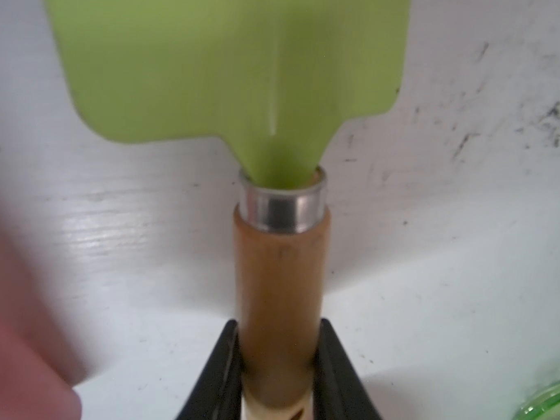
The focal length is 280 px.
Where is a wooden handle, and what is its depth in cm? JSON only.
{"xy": [280, 383], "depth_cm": 7.3}
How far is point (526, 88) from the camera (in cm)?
8.8
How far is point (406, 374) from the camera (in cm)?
14.1
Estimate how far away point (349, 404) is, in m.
0.061
